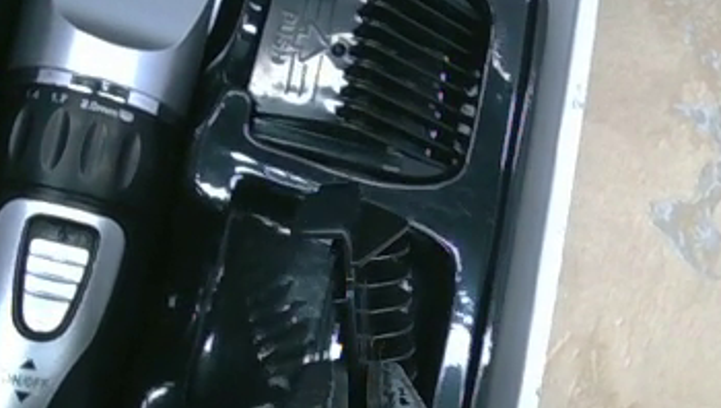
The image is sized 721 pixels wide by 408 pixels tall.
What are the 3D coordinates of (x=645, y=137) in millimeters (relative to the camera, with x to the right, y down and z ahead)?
(92, -21, 287)

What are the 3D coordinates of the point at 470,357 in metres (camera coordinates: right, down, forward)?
(0.025, 0.035, 0.200)

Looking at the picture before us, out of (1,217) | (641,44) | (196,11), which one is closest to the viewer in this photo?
(1,217)

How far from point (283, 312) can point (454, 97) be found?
0.066 meters

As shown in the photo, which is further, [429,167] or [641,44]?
[641,44]

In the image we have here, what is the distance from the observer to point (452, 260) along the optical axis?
0.665 feet

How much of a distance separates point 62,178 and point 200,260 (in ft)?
0.105

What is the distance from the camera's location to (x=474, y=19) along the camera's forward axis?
214mm

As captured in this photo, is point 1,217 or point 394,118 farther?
point 394,118

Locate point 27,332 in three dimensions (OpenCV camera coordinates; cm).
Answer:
(-6.2, 2.4, 16.5)

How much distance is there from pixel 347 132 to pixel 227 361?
57mm

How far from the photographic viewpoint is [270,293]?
0.604ft

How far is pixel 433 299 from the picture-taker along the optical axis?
20.1 centimetres

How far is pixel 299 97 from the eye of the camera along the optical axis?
19.9cm

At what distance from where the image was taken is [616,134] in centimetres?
28.3

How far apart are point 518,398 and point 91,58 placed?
0.115 meters

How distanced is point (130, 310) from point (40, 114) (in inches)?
1.67

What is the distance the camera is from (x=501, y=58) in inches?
8.43

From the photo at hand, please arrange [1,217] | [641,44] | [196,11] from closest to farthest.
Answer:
[1,217] → [196,11] → [641,44]

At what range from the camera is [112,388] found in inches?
6.89

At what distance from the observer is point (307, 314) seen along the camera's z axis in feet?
0.603

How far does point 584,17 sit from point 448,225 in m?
0.060
